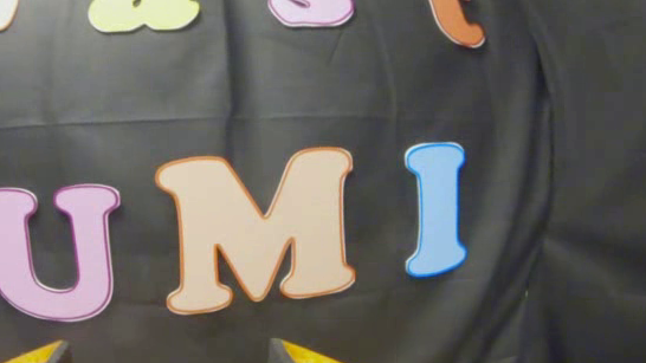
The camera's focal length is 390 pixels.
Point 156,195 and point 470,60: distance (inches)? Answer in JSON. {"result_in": 32.4}
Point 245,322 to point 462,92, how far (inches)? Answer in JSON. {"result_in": 29.0}
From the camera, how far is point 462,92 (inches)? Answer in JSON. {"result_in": 34.1}
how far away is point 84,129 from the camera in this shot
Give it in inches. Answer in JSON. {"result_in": 22.4}
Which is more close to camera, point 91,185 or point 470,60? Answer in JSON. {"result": "point 91,185"}
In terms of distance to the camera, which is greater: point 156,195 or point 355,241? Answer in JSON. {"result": "point 355,241"}
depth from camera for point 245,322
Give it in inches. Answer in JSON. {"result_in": 25.4}
